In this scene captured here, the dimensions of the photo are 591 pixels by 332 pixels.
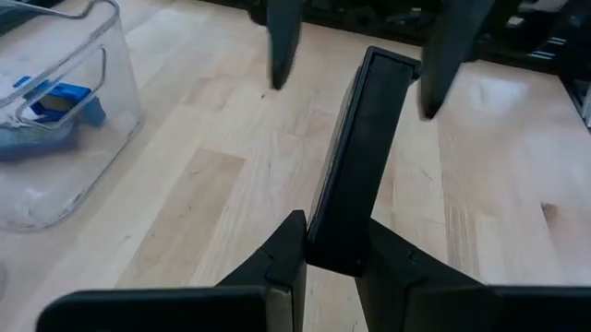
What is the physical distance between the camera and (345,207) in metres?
0.084

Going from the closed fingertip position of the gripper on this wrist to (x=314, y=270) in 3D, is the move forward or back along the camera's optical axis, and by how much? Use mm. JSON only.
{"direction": "forward", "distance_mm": 113}

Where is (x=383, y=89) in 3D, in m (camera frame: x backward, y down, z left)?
(-0.082, -0.022, -0.024)

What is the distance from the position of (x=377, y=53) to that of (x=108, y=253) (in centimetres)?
22.9

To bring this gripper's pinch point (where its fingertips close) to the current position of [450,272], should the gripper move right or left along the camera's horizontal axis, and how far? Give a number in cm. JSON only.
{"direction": "right", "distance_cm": 2.2}

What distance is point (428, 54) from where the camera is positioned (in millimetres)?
112

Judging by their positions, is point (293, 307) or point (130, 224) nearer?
point (293, 307)

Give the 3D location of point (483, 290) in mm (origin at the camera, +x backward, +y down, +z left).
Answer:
(-37, 15, -23)

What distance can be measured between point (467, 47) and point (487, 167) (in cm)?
24.4

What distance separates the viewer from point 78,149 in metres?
0.270

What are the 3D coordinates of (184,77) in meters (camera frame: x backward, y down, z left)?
(-0.348, -0.108, 0.133)

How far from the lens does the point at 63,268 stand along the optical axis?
20.8 centimetres

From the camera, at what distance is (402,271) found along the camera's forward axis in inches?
2.49

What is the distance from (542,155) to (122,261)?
1.364 feet

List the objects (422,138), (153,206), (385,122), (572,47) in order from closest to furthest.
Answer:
(385,122)
(153,206)
(422,138)
(572,47)

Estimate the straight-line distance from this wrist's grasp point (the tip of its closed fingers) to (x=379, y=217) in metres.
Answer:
0.160

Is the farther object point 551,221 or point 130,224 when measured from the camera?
point 551,221

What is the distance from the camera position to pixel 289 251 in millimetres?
73

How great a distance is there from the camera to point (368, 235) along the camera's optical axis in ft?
0.275

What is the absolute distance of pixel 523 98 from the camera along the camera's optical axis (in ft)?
1.264

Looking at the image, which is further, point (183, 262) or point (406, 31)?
point (406, 31)

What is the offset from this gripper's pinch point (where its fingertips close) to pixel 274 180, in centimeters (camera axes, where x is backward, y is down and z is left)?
(-16.0, -0.9, 3.1)

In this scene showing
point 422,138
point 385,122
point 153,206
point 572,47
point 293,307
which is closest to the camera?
point 293,307

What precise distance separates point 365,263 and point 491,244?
0.733 feet

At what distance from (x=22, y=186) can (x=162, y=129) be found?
0.387 feet

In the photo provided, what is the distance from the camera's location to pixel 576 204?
28.5 cm

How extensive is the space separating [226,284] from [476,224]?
265 mm
